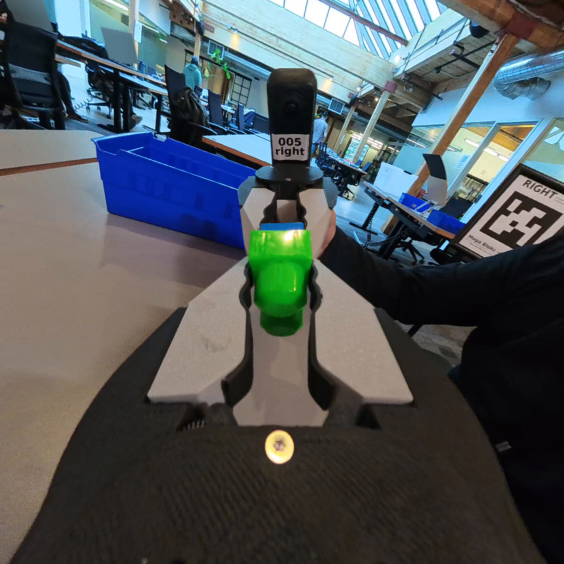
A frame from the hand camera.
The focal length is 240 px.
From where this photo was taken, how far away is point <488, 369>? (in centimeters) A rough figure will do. I'd say 35 centimeters.
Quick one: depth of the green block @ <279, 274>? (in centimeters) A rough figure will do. I'd estimate 11 centimeters.
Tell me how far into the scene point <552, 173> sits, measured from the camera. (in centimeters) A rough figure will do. Approximately 355 centimeters.
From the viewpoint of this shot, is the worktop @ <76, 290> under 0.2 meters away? No.
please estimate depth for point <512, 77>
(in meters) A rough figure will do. It's 3.33 meters away.
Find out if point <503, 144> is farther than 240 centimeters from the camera Yes.
